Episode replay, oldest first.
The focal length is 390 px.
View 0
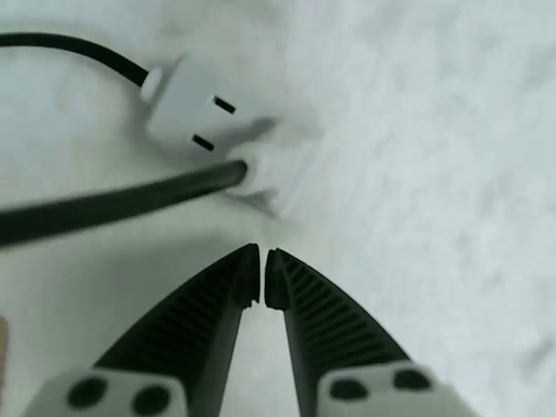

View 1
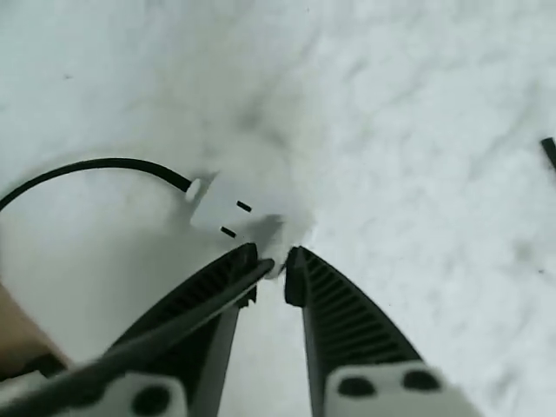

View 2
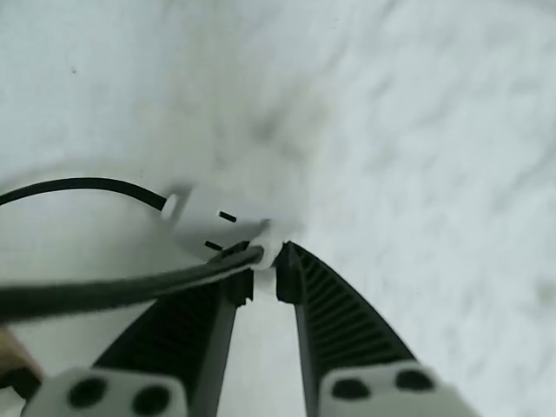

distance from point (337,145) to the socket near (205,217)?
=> approx 5 centimeters
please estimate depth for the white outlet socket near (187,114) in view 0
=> About 12 centimeters from the camera.
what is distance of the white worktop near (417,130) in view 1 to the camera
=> Depth: 17 centimeters.
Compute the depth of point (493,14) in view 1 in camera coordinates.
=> Its depth is about 16 centimeters.
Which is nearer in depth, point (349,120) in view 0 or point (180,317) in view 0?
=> point (180,317) in view 0
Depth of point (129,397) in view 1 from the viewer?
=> 7 centimeters or so.
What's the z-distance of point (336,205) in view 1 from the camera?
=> I'd say 17 centimeters.
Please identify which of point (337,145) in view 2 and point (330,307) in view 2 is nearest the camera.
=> That would be point (330,307) in view 2.
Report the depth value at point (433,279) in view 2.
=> Roughly 14 centimeters.
